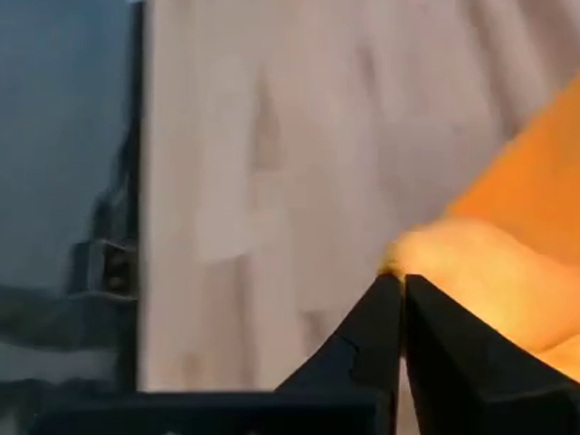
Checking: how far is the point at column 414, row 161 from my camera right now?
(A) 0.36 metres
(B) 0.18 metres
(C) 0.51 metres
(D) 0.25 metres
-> (A)
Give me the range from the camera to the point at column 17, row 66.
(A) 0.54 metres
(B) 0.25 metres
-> (A)
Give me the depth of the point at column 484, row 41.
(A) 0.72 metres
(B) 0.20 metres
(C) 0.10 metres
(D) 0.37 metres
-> (D)
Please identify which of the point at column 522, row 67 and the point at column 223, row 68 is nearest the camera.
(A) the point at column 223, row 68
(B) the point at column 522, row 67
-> (B)
